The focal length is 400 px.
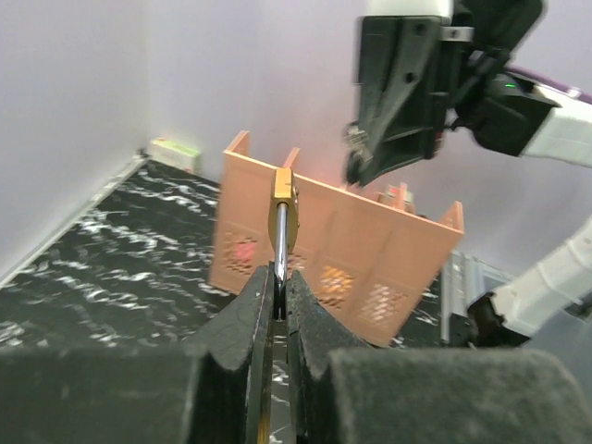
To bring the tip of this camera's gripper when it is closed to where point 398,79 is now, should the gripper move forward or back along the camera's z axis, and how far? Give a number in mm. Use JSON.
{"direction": "forward", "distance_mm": 127}

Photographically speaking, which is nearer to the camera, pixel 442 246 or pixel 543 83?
pixel 543 83

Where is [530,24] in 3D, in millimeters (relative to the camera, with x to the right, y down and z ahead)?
(192, -161, 330)

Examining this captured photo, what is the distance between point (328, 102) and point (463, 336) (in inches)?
19.83

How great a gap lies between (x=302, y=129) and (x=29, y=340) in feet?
1.987

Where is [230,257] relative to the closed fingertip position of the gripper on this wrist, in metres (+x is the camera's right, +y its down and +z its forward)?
(-0.100, 0.039, 0.501)

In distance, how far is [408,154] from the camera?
12.19 inches

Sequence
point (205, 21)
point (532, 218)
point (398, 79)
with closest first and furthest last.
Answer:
1. point (398, 79)
2. point (205, 21)
3. point (532, 218)

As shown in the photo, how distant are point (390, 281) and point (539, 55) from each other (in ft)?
1.446

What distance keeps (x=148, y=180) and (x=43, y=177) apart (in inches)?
9.31

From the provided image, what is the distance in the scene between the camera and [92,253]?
27.52 inches

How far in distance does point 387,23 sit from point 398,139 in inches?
3.13

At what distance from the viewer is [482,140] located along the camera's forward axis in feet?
1.225

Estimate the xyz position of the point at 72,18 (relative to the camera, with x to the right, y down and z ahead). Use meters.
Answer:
(-0.357, -0.324, 0.624)

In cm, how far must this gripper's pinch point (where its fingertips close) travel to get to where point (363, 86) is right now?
18.7

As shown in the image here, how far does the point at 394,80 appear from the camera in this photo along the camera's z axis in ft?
0.906

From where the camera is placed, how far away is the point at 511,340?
0.596 m

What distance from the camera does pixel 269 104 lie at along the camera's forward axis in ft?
2.708

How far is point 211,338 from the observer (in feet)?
0.269

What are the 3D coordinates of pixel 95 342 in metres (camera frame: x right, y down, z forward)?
(-0.297, 0.179, 0.579)

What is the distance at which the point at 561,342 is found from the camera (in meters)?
0.787

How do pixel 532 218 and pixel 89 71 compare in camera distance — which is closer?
pixel 89 71

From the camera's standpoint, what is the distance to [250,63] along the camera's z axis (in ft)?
2.582

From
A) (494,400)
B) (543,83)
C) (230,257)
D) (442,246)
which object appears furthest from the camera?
(230,257)

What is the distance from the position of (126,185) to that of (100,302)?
0.311 metres

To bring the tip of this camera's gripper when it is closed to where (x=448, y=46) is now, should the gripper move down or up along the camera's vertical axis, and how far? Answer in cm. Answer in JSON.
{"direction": "up", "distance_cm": 14.4}
